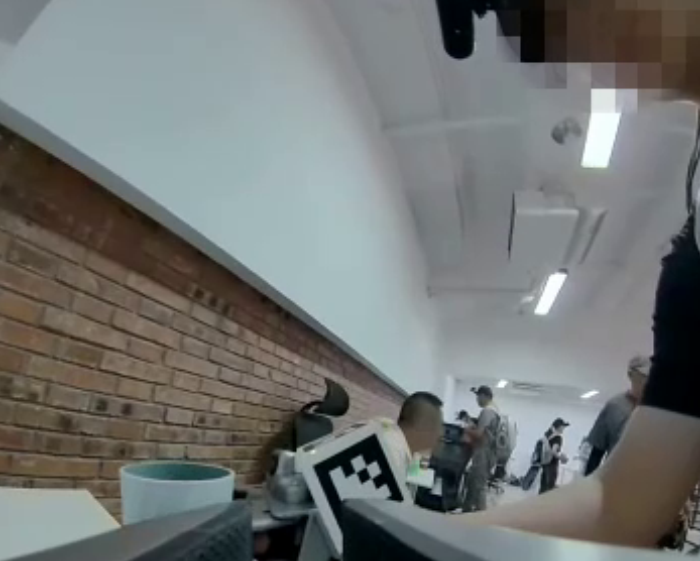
closest between point (335, 396) and the cup at (172, 491) = the cup at (172, 491)
more distant of point (539, 130) / point (467, 340) = point (467, 340)
point (178, 180) compared to point (428, 253), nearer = point (178, 180)
